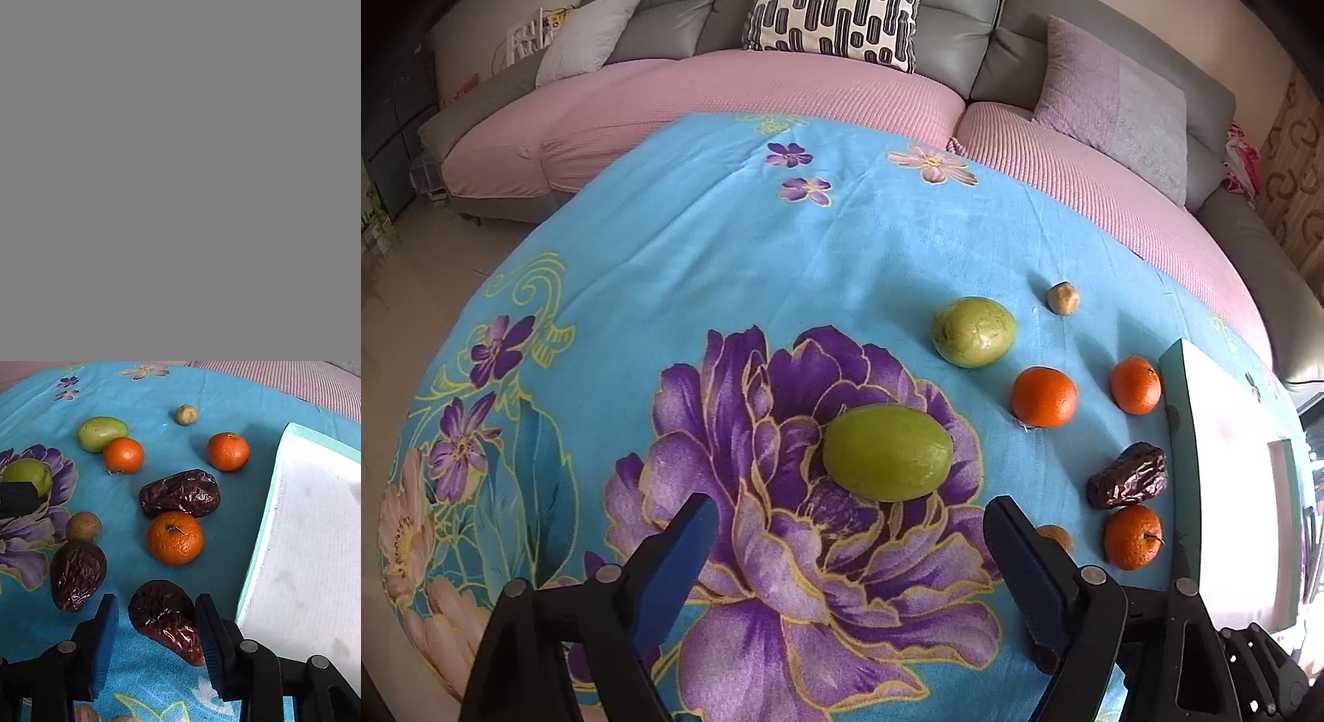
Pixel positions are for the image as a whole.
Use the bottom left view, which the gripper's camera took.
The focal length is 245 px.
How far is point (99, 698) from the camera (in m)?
0.115
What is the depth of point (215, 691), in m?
0.114
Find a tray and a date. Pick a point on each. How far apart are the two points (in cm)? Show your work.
Tray: at (356, 567), depth ≈ 14.3 cm
Date: at (166, 621), depth ≈ 11.5 cm
Gap in the image plane ≈ 15.4 cm
Depth gap = 14.3 − 11.5 = 2.8 cm
Total distance = √(gap in the image plane² + depth gap²) = √(15.4² + 2.8²) = 15.7 cm
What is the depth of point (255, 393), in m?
0.293
